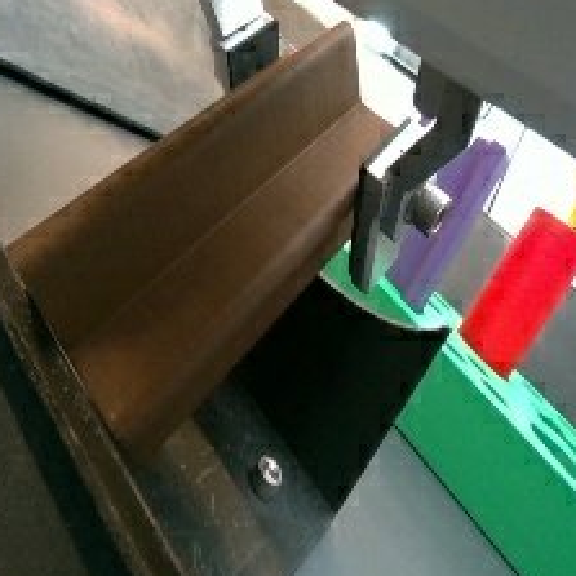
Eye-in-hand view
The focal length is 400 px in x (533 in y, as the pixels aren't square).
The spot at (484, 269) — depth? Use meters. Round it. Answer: It's 0.52 meters away.
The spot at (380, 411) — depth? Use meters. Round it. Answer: It's 0.15 meters away.
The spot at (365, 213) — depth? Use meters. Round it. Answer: It's 0.11 meters away.
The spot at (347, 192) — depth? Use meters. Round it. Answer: It's 0.12 meters away.
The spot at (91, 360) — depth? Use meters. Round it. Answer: It's 0.10 meters away.
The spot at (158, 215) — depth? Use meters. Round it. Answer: It's 0.11 meters away.
